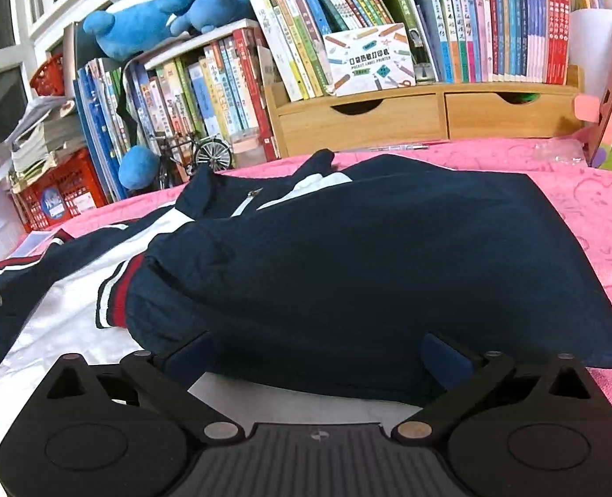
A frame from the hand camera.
How far away from the viewer does point (x=282, y=395) sit? Roughly is fine.
Answer:
About 15cm
Is point (x=478, y=489) farther from the camera than point (x=353, y=19)? Answer yes or no.
Answer:
No
Guess how far point (x=265, y=386) is from the lens. Roughly is fine.
Answer:
About 16cm
